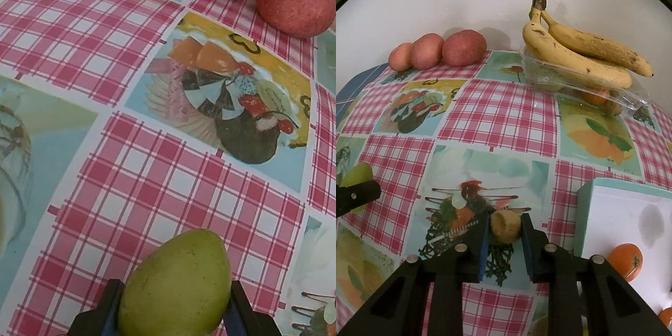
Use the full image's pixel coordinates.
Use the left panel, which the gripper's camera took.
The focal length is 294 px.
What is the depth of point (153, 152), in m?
0.148
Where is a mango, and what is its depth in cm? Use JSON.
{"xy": [175, 297], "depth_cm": 9.3}
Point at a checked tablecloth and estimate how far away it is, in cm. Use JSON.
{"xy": [118, 180], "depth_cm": 13.9}
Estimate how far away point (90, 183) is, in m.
0.135
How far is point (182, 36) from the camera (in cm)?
17.6
